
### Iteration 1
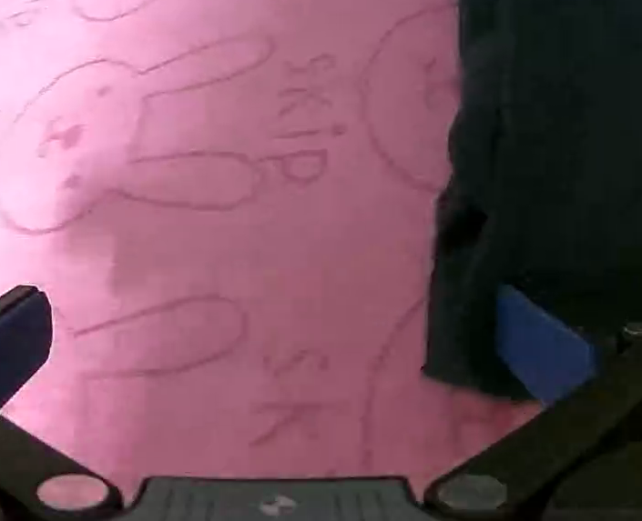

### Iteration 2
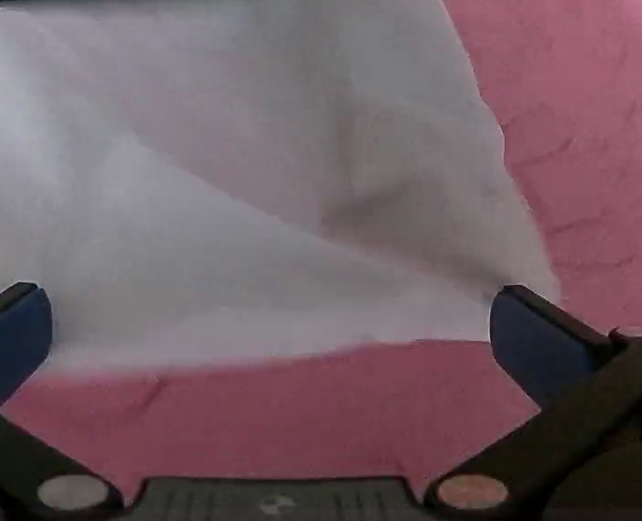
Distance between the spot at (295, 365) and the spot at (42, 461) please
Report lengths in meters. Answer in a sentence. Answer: It comes to 0.112 m.
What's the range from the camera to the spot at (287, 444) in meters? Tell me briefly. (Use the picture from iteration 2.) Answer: Looks like 0.174 m.
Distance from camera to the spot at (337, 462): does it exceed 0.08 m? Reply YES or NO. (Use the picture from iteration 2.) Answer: YES
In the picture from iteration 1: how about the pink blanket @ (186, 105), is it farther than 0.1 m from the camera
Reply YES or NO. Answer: YES
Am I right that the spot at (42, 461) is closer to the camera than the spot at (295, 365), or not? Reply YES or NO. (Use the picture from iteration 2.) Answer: YES
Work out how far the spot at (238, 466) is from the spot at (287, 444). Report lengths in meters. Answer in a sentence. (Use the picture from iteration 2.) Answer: The distance is about 0.014 m.
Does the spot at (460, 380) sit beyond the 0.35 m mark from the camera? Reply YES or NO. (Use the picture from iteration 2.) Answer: NO
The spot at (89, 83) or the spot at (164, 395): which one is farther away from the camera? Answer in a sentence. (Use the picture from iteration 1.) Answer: The more distant is the spot at (89, 83).
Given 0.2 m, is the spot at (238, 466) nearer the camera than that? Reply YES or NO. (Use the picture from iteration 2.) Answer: YES
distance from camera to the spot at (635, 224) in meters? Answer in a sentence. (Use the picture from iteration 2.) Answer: That's 0.258 m.
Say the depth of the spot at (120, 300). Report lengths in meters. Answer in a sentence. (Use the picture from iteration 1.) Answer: It's 0.201 m away.
